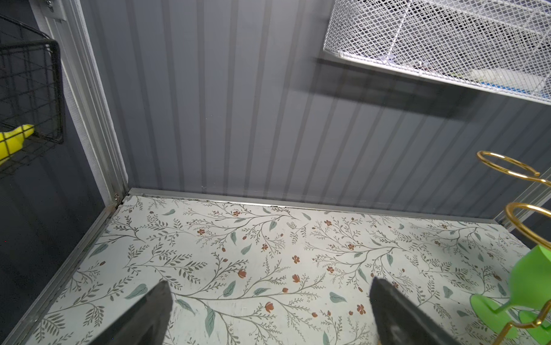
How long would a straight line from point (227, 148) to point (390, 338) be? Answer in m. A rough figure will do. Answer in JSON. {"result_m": 0.46}
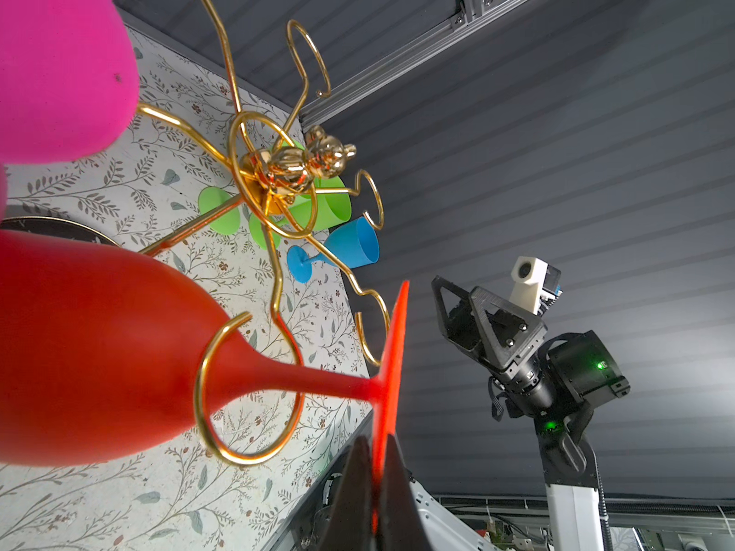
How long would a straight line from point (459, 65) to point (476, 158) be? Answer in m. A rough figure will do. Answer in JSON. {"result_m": 0.20}
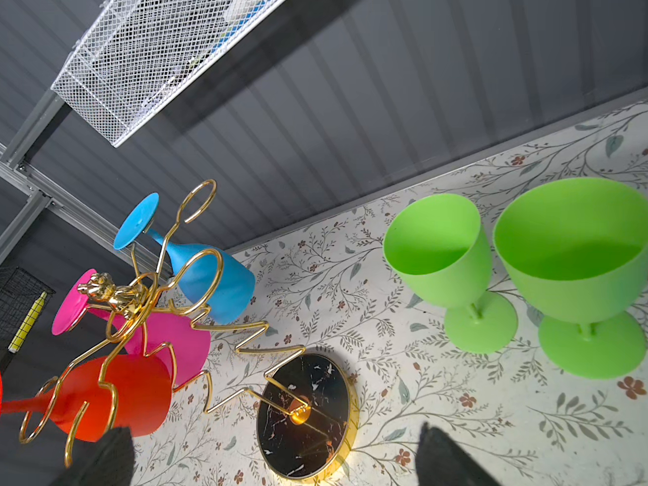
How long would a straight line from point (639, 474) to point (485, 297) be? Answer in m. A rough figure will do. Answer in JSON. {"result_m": 0.18}
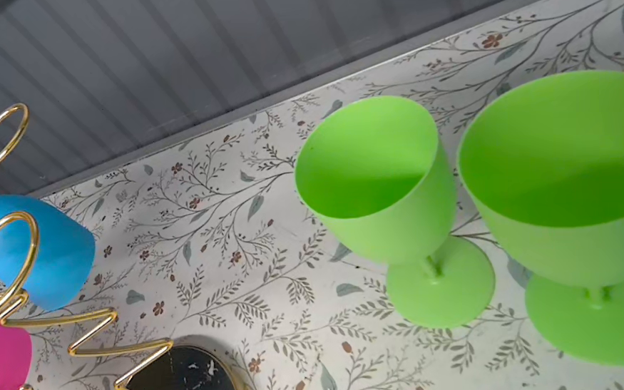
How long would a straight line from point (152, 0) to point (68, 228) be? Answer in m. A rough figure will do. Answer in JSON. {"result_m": 0.29}
